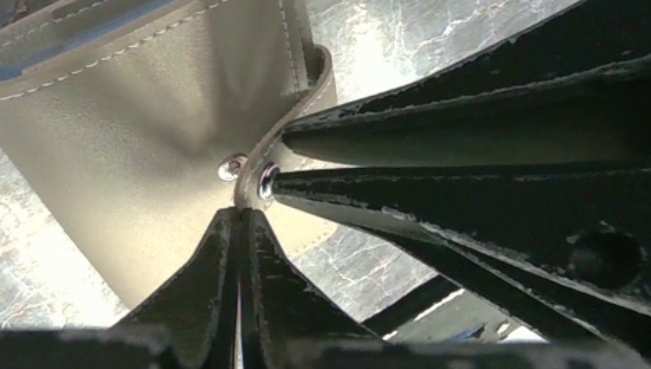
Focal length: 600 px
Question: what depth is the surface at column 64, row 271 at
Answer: The surface at column 64, row 271 sits about 0.176m away.

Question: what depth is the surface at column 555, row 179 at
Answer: The surface at column 555, row 179 sits about 0.093m away.

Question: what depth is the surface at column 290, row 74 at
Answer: The surface at column 290, row 74 sits about 0.139m away.

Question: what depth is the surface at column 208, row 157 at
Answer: The surface at column 208, row 157 sits about 0.138m away.

